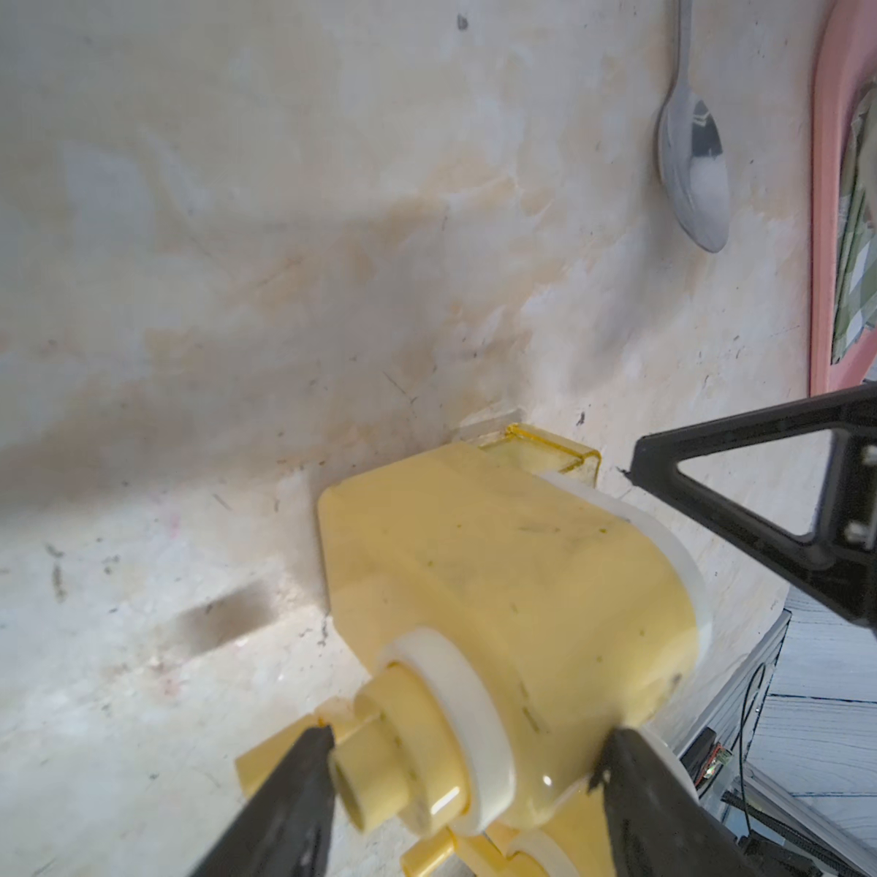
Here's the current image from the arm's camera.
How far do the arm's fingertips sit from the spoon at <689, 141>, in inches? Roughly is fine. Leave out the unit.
8
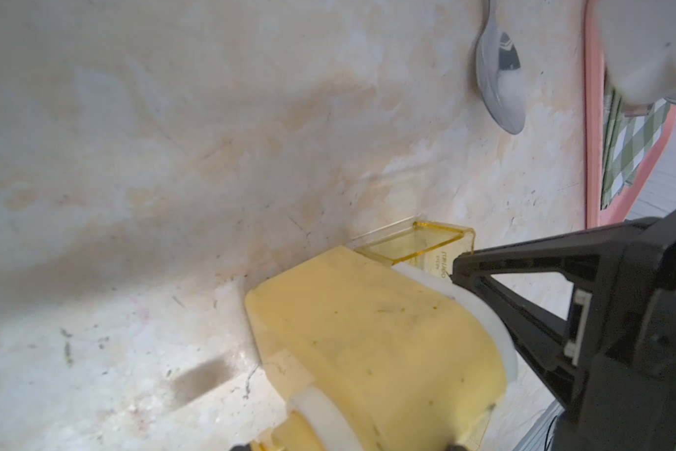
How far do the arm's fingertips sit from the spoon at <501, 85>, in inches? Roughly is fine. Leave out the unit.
7
